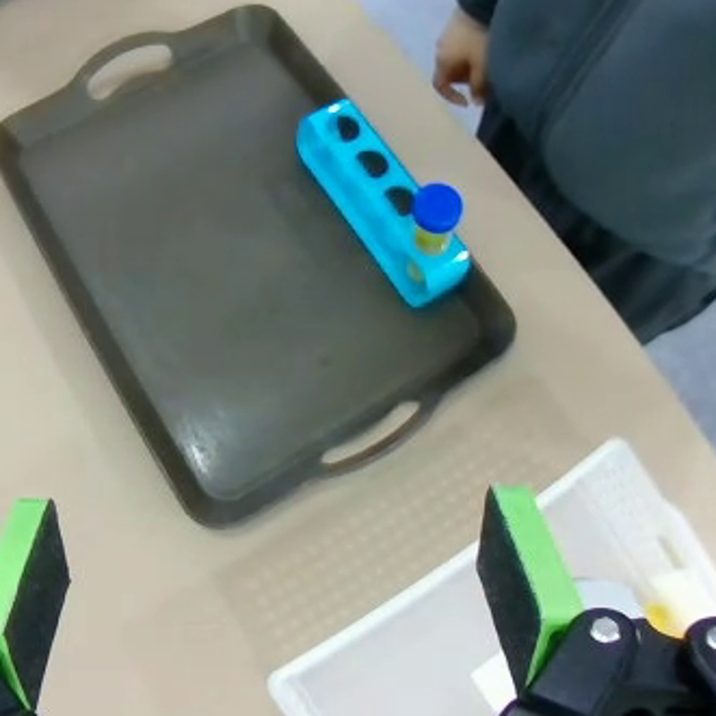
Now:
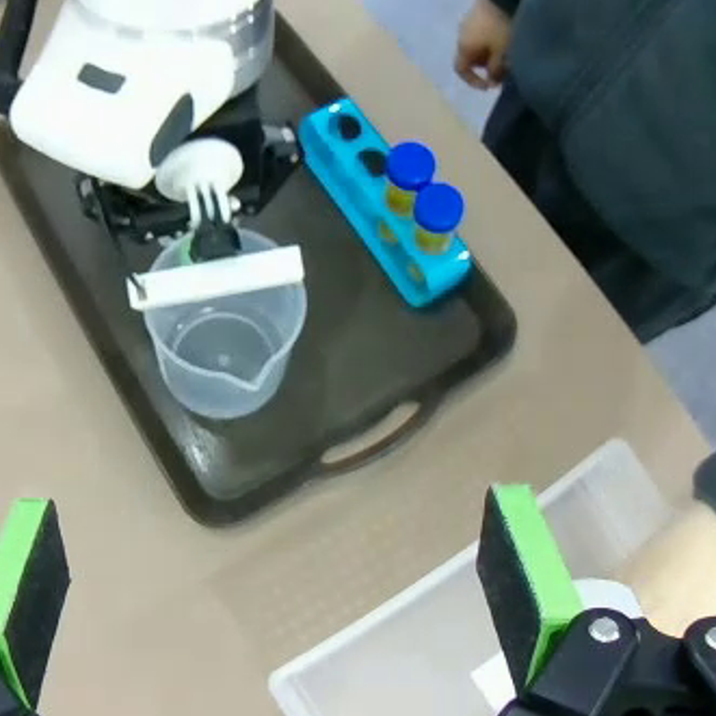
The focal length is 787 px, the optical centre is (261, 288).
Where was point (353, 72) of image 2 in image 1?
[352, 72]
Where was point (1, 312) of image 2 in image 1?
[1, 313]
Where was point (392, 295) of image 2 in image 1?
[392, 295]
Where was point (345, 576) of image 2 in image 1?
[344, 576]
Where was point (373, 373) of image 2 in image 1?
[372, 373]
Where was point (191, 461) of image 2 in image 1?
[191, 462]
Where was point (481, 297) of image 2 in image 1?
[479, 297]
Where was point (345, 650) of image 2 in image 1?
[344, 650]
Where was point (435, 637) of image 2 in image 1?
[435, 637]
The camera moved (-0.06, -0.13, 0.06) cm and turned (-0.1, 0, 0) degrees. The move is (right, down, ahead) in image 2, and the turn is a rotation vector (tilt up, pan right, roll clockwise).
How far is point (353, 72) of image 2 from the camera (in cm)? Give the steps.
Match in image 1: (352, 72)
Lens distortion: small
Without the rotation = (352, 72) rotated by (0.1, 0, 0) degrees = (352, 71)
Shift in x = 352 - 353 = -1 px, too small to triangulate
Estimated depth ~ 69.8 cm
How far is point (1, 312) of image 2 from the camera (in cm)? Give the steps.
Match in image 1: (1, 313)
Lens distortion: too large to triangulate
Estimated depth ~ 60.8 cm
